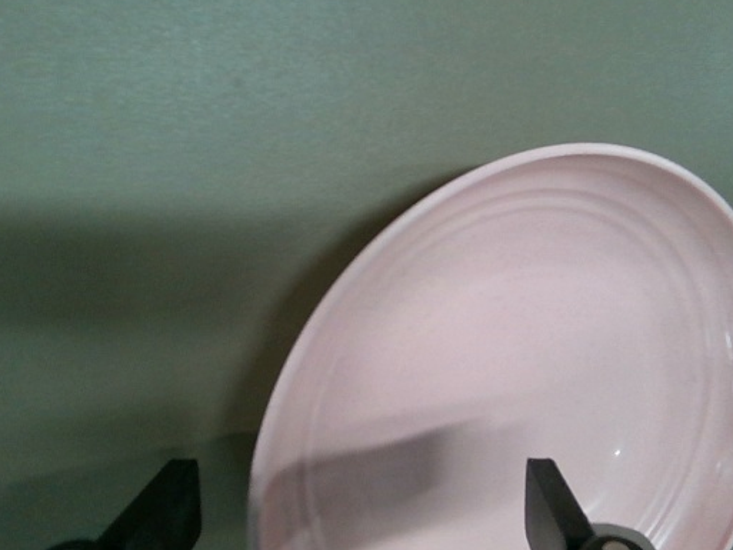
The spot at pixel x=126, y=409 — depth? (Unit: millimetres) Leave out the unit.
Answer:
149
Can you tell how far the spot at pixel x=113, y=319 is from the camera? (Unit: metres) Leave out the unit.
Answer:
0.144
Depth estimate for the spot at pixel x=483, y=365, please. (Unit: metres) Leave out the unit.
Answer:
0.181
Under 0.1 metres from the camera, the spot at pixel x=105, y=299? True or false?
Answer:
false
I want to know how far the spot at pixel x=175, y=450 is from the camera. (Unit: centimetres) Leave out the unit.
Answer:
15.6
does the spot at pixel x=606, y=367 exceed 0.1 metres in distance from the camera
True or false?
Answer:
true
